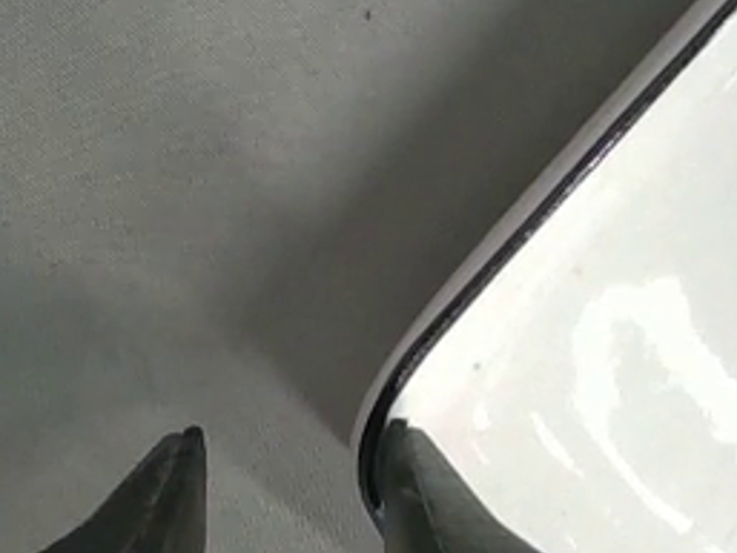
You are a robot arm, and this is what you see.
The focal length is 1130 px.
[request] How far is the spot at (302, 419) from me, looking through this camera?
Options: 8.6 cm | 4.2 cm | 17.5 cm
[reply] 17.5 cm
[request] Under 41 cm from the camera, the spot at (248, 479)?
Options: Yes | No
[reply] Yes
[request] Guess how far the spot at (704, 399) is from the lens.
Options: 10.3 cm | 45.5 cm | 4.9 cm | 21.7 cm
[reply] 21.7 cm
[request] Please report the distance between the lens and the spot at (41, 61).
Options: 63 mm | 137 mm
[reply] 137 mm
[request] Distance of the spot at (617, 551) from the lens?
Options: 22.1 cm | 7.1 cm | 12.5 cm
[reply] 22.1 cm
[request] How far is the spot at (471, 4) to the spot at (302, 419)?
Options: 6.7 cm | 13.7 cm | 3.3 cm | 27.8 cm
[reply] 6.7 cm
